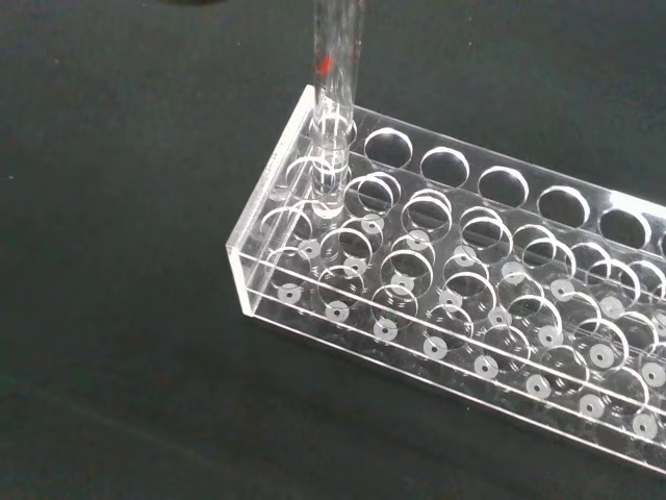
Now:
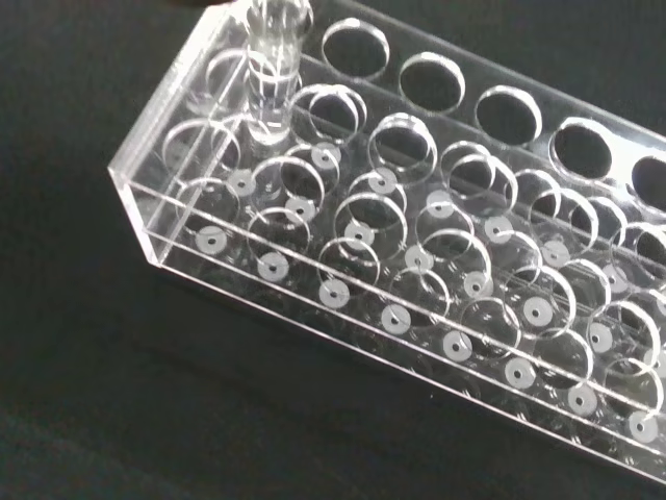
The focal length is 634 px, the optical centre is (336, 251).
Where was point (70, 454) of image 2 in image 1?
[194, 461]
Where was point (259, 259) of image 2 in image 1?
[327, 305]
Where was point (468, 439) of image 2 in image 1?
[501, 441]
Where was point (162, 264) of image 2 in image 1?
[254, 313]
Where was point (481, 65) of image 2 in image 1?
[480, 152]
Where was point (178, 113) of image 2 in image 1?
[268, 203]
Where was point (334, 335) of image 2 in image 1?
[387, 362]
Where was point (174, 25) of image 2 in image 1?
[251, 134]
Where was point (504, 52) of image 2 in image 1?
[509, 132]
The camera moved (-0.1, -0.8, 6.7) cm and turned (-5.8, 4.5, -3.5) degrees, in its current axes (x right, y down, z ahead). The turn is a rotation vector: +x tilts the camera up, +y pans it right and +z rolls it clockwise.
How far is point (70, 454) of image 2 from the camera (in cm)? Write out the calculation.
In image 1: (194, 461)
Lens distortion: small
With the camera's turn undone = (194, 461) rotated by (5.8, -4.5, 3.5) degrees = (135, 385)
Disparity in y = 385 - 454 = -69 px
Pixels from centre = 385 - 251 = 134 px
Depth = (focal length * move down - pixels from centre * move ahead) / disparity = (634 * (-0.8) - 134 * 6.7) / (-69) = (-507.2 - 897.8) / (-69) = -1405 / (-69) = 20.4 cm
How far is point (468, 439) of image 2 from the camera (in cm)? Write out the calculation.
In image 1: (501, 441)
Lens distortion: small
With the camera's turn undone = (501, 441) rotated by (5.8, -4.5, 3.5) degrees = (436, 378)
Disparity in y = 378 - 439 = -61 px
Pixels from centre = 378 - 251 = 127 px
Depth = (focal length * move down - pixels from centre * move ahead) / disparity = (634 * (-0.8) - 127 * 6.7) / (-61) = (-507.2 - 850.9) / (-61) = -1358.1 / (-61) = 22.3 cm
